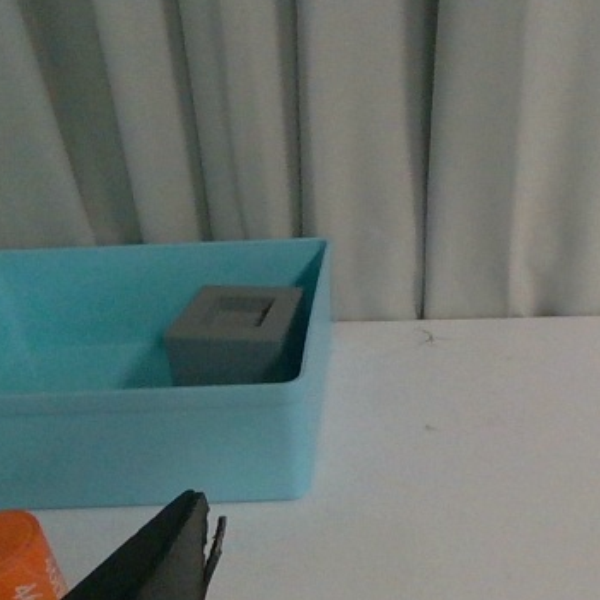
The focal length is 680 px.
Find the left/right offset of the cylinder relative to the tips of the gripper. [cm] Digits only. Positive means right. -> -20.2
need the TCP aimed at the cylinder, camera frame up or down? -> down
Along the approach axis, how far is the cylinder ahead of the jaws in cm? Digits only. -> 15.1
